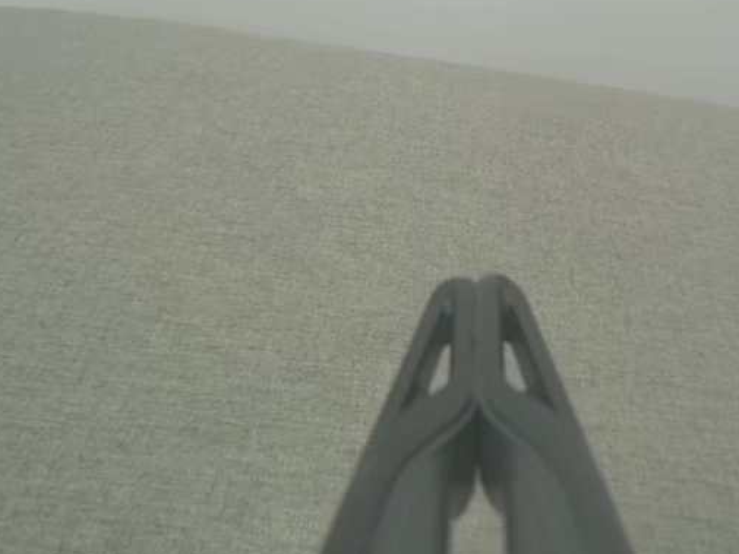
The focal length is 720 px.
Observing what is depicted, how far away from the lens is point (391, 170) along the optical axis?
0.339 metres

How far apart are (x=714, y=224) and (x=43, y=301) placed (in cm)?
27.7

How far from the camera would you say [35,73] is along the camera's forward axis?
402 millimetres

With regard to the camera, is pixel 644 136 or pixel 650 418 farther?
pixel 644 136

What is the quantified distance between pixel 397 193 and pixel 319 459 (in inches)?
5.54

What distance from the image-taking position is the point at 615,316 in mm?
267

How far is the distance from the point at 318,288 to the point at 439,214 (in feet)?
0.228

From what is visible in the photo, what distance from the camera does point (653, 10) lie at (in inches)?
23.30

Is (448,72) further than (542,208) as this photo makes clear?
Yes

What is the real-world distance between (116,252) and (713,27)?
1.780 ft

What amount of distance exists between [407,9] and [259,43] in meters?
0.218

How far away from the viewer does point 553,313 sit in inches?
10.46

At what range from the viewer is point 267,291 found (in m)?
0.271

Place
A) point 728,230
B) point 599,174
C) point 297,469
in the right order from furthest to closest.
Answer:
point 599,174 > point 728,230 > point 297,469

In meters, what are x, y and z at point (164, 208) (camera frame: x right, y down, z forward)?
(-0.081, -0.029, 0.307)

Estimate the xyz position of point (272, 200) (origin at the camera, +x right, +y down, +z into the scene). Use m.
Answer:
(-0.039, -0.033, 0.313)

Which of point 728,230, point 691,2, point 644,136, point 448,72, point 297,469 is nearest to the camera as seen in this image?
point 297,469

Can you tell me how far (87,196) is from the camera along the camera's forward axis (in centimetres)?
31.1

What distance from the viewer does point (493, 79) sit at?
1.468 ft

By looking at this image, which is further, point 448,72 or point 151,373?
point 448,72

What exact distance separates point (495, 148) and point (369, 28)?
1.127 feet

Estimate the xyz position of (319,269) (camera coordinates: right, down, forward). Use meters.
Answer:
(-0.018, -0.003, 0.281)

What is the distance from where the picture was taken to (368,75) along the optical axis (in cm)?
44.1
